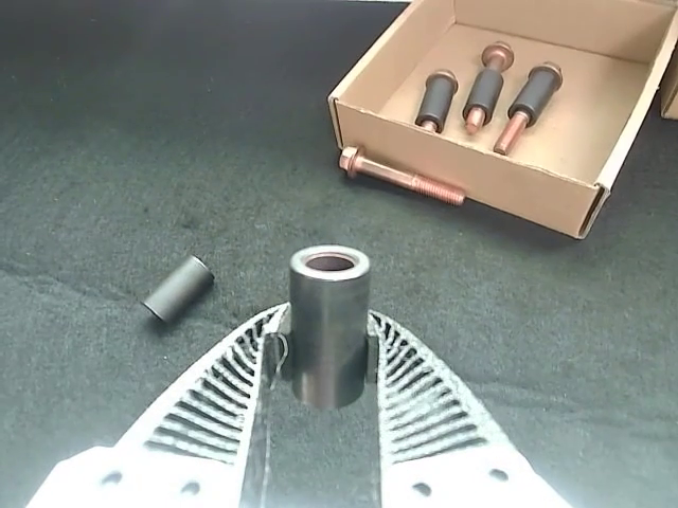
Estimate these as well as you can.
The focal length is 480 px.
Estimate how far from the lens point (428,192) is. About 28 cm.
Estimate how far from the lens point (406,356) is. About 11 cm.
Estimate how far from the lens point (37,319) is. About 30 cm.
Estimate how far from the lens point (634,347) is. About 22 cm.
